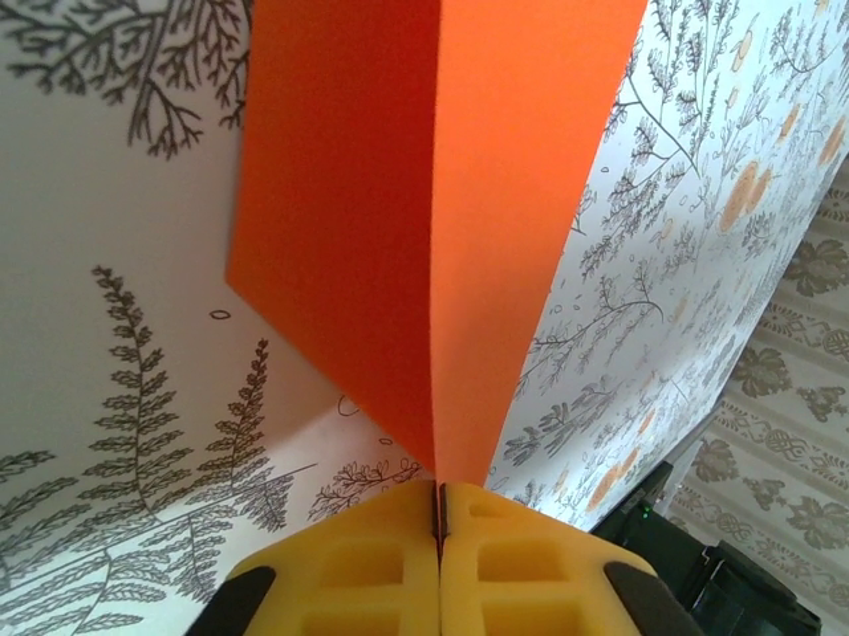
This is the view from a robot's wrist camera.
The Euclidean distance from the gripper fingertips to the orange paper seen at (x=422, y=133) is 2.6 in.
